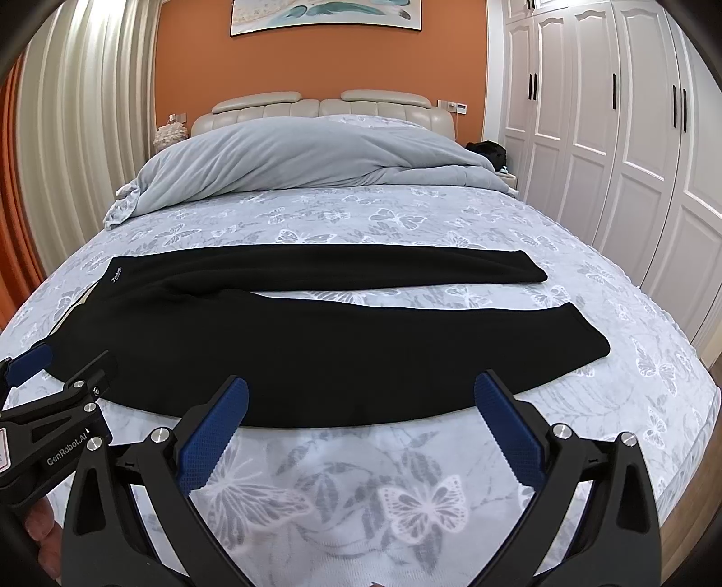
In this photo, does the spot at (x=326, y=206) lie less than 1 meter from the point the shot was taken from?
Yes.
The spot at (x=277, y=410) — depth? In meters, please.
About 0.235 meters.
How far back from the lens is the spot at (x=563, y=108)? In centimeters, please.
About 106.4 centimeters.
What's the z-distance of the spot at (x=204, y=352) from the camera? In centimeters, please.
About 28.2 centimeters.
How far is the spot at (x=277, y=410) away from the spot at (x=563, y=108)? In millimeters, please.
About 1988 millimeters.
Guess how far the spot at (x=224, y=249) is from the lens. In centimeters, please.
About 47.2 centimeters.
